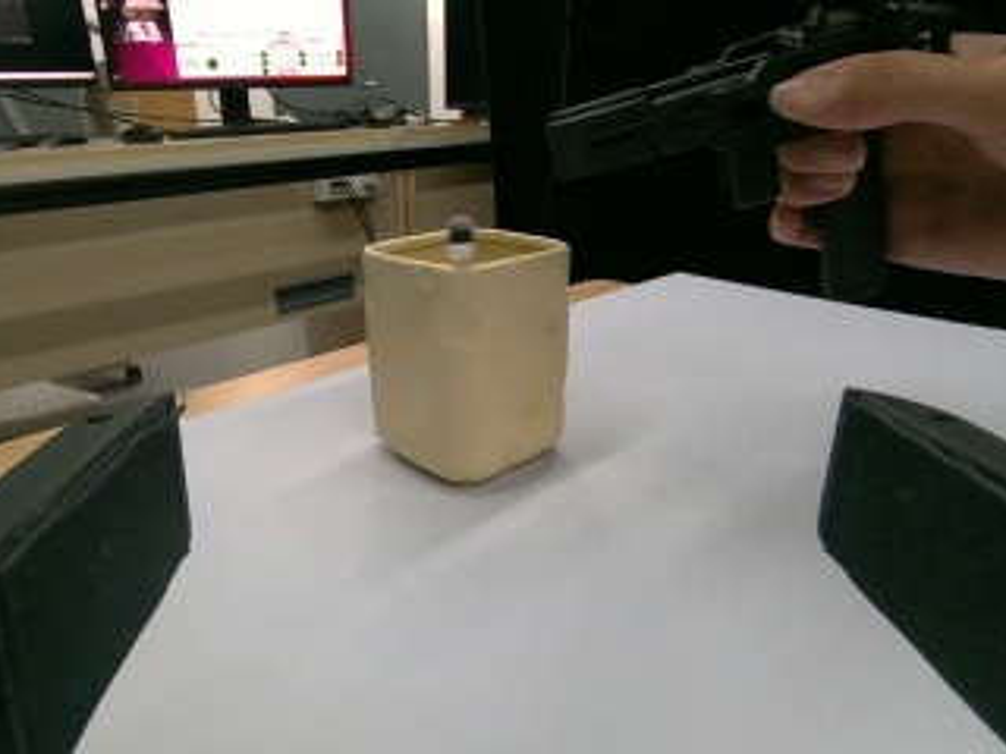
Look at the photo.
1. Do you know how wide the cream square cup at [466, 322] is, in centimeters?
approx. 9.7 centimeters
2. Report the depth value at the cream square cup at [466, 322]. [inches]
approx. 11.5 inches
